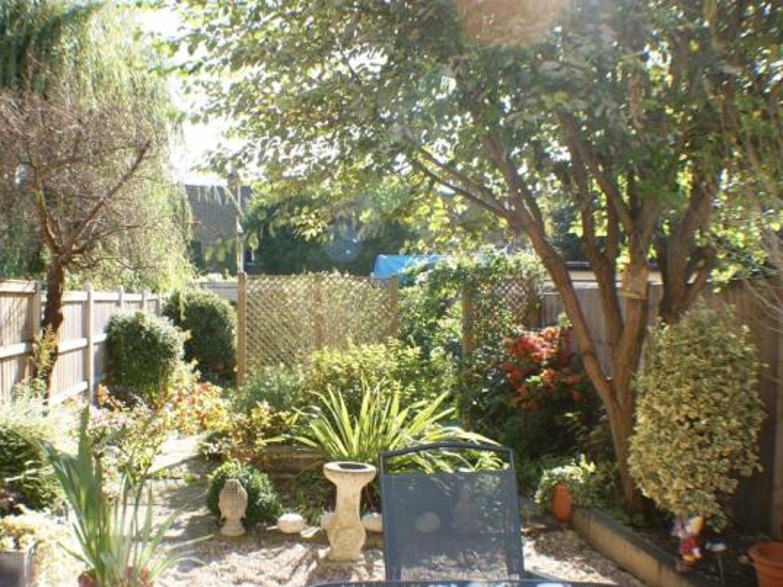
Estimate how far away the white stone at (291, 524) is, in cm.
610.0
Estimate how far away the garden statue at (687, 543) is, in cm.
520.0
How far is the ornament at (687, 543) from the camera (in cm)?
520.0
